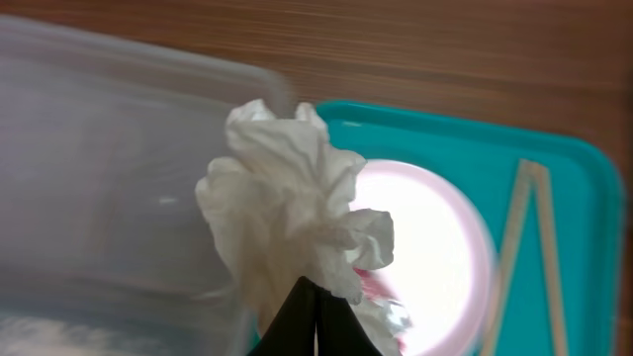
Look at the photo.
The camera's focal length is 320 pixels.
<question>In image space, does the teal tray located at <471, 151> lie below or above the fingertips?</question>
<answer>above</answer>
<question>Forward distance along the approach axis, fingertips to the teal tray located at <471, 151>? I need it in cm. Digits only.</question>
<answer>20.7</answer>
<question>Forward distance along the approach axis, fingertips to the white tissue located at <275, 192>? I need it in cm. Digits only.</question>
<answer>2.7</answer>
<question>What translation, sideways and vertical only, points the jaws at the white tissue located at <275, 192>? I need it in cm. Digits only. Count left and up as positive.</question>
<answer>+1.4, +1.9</answer>
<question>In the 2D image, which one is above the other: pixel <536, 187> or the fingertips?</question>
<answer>pixel <536, 187></answer>
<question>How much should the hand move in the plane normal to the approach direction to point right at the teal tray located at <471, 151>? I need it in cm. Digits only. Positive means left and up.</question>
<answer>-14.3, -3.6</answer>
